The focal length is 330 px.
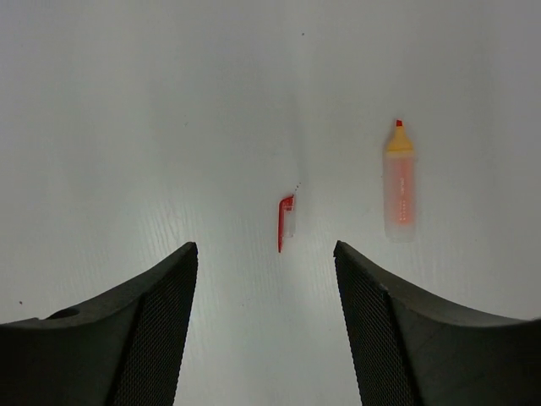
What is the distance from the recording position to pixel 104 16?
278mm

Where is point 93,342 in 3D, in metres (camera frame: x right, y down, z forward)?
(-0.033, 0.026, 0.061)

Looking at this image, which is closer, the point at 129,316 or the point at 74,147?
the point at 129,316

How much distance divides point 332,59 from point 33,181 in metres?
0.285

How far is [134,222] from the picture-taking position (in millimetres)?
297

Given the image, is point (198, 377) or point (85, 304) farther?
point (198, 377)

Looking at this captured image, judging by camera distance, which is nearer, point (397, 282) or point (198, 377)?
point (397, 282)

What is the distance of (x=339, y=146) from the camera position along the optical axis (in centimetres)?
28.5

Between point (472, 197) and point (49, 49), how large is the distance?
15.30 inches

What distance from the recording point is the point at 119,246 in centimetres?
30.0

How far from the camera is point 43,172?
0.966 ft

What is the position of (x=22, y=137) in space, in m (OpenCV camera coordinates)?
(-0.219, -0.059, 0.291)

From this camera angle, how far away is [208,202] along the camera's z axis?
293mm

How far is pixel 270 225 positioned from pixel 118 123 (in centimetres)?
16.0

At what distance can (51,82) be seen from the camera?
285mm

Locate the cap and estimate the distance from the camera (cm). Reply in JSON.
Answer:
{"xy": [285, 222], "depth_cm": 29.2}

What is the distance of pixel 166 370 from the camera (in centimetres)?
10.4

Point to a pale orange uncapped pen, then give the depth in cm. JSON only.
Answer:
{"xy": [398, 183], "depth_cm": 28.6}

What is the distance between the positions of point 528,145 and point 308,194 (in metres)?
0.194
